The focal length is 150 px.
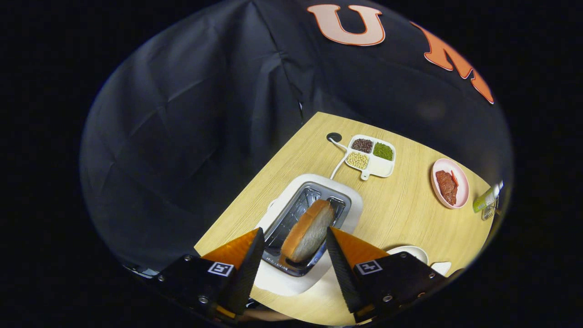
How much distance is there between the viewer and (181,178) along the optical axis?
54.8cm

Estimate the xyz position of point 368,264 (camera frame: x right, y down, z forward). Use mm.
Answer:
(42, 63, 61)

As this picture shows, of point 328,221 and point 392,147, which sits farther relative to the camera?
point 392,147

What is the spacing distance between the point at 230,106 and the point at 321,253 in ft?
2.549

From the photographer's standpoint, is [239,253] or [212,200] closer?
[239,253]

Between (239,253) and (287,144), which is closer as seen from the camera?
(239,253)

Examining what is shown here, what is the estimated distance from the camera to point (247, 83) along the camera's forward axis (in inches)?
24.23

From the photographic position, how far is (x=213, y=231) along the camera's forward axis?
374mm

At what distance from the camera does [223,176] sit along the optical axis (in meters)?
0.765

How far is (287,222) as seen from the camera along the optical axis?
0.672 feet

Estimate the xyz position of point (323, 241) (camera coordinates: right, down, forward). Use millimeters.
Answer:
(35, 105, 168)

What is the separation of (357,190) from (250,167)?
27.65 inches

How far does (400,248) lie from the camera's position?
0.237m

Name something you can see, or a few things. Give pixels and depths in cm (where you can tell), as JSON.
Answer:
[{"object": "white cord", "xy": [337, 168]}, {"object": "pink plate", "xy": [461, 175]}, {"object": "white toaster", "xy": [356, 203], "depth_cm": 19.7}, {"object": "green bottle", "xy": [486, 198]}, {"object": "white dish", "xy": [411, 250]}, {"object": "wooden table", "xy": [401, 210], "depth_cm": 31.2}]

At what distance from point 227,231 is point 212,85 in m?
0.658

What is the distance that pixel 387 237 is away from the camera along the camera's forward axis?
278 millimetres

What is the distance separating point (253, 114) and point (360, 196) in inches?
29.53

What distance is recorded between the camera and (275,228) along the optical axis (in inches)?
7.88
